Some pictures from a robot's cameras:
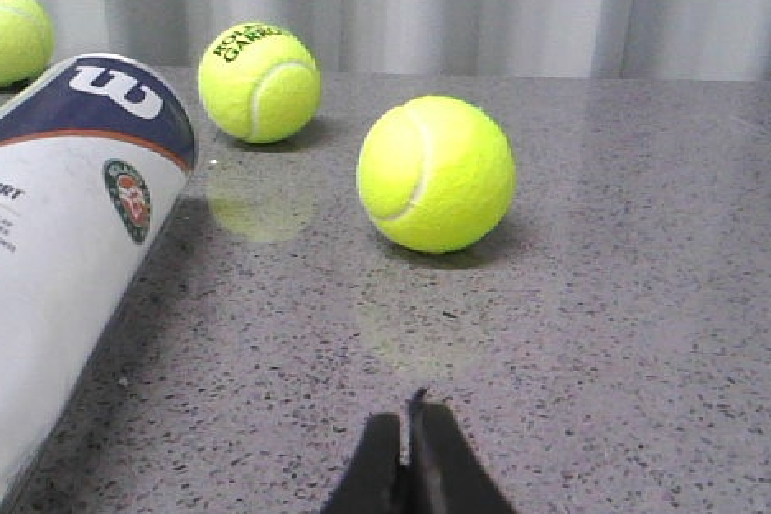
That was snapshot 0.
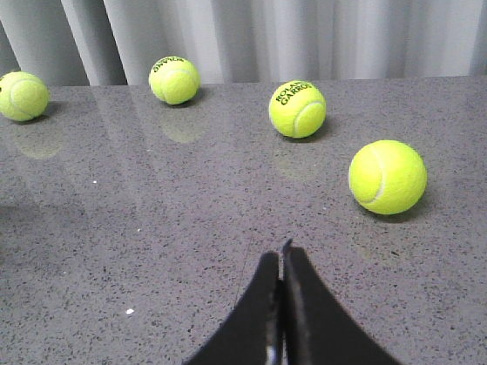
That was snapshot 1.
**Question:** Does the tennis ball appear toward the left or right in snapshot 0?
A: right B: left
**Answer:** B

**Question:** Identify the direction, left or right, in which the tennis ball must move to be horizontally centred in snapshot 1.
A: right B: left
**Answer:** B

